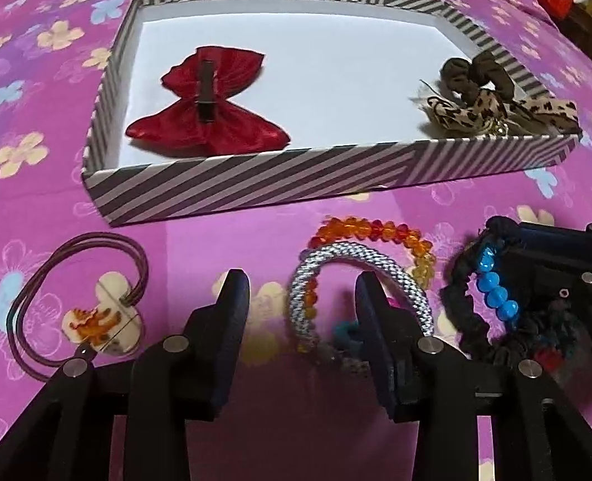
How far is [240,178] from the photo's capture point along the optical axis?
138 mm

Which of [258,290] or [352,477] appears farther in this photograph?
[258,290]

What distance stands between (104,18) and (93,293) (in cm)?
28.3

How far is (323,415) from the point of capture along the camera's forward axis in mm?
119

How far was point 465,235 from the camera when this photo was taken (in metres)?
0.171

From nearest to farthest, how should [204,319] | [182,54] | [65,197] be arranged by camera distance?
1. [204,319]
2. [65,197]
3. [182,54]

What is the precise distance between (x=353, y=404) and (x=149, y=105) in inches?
7.74

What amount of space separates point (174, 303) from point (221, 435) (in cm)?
5.6

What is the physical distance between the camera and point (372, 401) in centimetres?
12.4

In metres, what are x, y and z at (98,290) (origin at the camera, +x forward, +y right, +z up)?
(0.125, -0.081, -0.023)

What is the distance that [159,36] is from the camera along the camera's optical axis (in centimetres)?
23.2

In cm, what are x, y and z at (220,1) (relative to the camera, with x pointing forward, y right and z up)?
(25.0, -7.0, 21.3)

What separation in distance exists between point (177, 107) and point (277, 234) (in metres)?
0.087

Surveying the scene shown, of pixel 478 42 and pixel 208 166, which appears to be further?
pixel 478 42

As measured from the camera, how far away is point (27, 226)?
13.7cm

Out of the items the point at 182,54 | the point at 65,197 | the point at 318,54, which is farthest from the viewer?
the point at 318,54

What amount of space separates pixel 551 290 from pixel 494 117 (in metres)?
0.108

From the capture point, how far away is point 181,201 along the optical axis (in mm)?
142

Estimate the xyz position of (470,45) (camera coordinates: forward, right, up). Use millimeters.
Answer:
(283, 185, 199)

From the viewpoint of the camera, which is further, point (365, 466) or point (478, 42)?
point (478, 42)

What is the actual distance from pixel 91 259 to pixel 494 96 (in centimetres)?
23.3

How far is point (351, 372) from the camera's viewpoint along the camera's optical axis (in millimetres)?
129

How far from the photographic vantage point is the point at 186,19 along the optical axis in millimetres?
251
